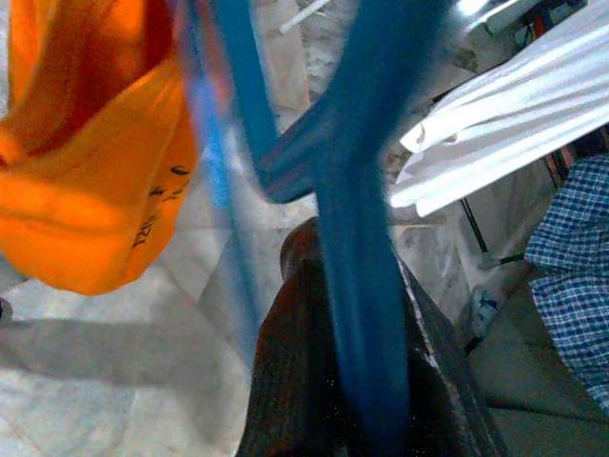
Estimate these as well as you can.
Looking at this photo, what's the depth of the spot at (86,399), in meters?
0.615 m.
What is the direct line distance between the spot at (170,341) and the spot at (437,253), in meters?
0.781 m.
Guess how far the spot at (419,244) is from the lens. In meters, please.
1.101 m.
